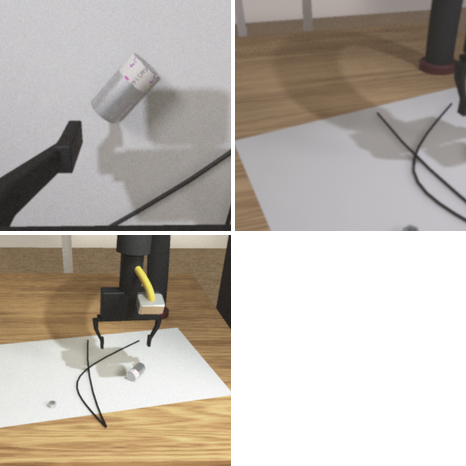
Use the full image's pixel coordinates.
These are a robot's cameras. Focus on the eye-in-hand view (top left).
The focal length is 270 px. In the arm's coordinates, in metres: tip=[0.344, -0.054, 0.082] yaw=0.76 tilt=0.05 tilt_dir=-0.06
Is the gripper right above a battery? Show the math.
Battery: at (124, 89)
Going straight down, the gripper lands at: (159, 79)
Gap right in the picture ≈ -0.029 m
Gap up in the picture ≈ 0.001 m
Picture right, in the arm's axes = (cos(yaw), sin(yaw)) = (cos(0.76), sin(0.76)) = (0.725, 0.689)
Picture up, in the arm's axes = (-sin(yaw), cos(yaw)) = (-0.689, 0.725)
Move = gap right * picture right + gap up * picture up = -0.029 * (0.725, 0.689) + 0.001 * (-0.689, 0.725) = (-0.022, -0.019) m
Goal = tip + move = (0.344, -0.054) + (-0.022, -0.019) = (0.322, -0.073) m
Distance to move = sqrt((-0.022)^2 + (-0.019)^2) = 0.029 m
Lined up (within 0.02 m)? 0.029 >= 0.02, so no
